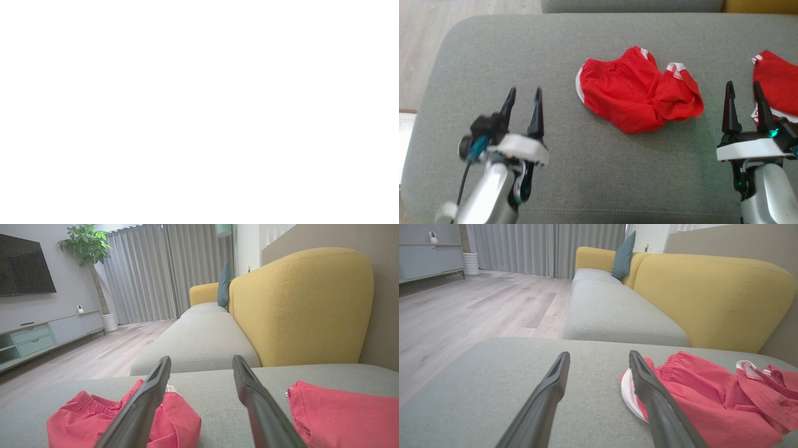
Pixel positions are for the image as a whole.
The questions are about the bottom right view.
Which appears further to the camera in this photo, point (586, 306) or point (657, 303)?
point (657, 303)

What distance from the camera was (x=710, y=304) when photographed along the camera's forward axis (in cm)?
63.0

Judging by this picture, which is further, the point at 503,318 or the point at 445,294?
the point at 445,294

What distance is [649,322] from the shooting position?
68.4 centimetres

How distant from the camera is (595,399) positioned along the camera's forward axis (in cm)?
25.8

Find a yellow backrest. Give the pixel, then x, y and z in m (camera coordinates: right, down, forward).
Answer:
(710, 295), at (0.477, -0.201, 0.632)

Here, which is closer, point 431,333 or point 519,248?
point 431,333

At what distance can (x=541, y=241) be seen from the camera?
3060 mm

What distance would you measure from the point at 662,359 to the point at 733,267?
526 mm

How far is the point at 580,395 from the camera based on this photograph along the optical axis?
261 millimetres

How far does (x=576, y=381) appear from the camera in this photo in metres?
0.29

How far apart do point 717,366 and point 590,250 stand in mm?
2786

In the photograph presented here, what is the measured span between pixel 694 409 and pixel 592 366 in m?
0.20

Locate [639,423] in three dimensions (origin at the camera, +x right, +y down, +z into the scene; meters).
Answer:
(0.062, 0.123, 0.228)

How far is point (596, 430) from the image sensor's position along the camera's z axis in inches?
8.42

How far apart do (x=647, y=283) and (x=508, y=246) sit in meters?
3.26

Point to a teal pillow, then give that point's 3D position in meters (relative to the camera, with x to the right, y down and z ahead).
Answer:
[624,254], at (0.290, -0.984, 1.687)

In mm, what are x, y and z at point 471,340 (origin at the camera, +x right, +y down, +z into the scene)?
(-841, -20, 983)

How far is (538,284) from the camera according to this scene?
8.603 ft
